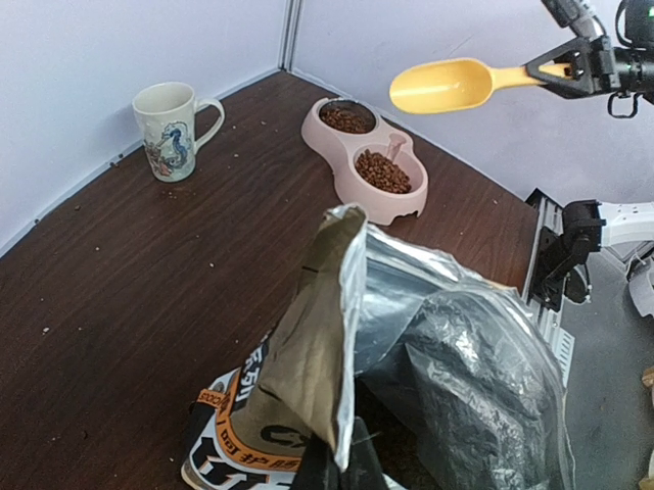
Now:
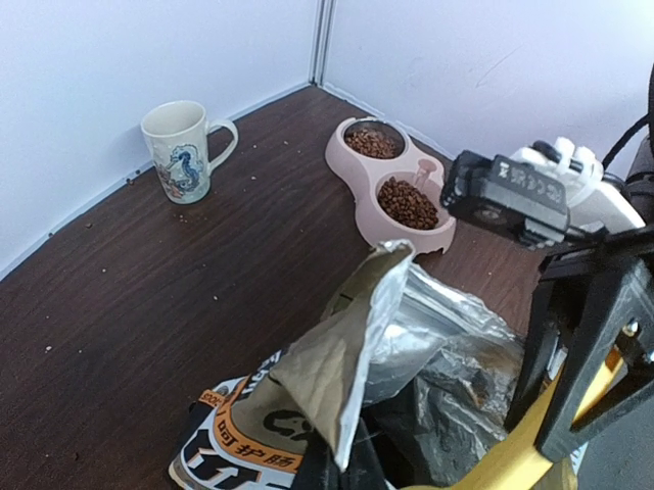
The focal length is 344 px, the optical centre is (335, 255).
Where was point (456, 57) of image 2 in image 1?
[420, 41]
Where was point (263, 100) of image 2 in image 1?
[237, 85]
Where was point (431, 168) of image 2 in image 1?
[402, 141]
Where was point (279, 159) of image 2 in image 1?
[259, 138]
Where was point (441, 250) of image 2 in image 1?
[416, 213]
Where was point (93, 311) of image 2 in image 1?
[90, 288]
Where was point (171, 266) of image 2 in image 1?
[165, 239]
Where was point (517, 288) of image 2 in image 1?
[487, 245]
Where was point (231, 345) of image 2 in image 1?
[231, 307]
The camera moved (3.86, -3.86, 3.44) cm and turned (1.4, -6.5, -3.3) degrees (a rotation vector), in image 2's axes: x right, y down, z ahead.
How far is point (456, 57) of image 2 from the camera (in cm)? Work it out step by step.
Match in image 1: (420, 41)
Lens distortion: too large to triangulate
Depth by eye ≈ 56.9 cm
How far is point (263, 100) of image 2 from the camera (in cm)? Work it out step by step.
Match in image 1: (237, 85)
Lens distortion: too large to triangulate
Depth by eye ≈ 70.2 cm
